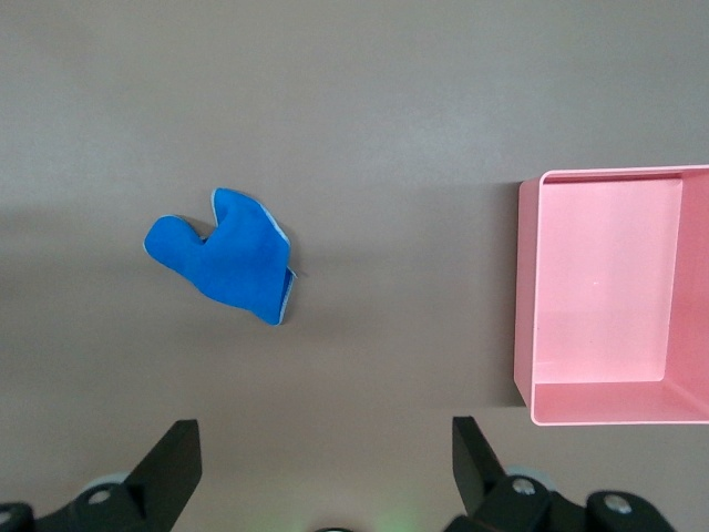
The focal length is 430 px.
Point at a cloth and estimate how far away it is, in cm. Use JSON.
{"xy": [227, 268], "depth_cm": 60.1}
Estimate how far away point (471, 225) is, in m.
0.60
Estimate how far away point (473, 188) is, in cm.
59.5
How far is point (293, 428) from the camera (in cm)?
67.5
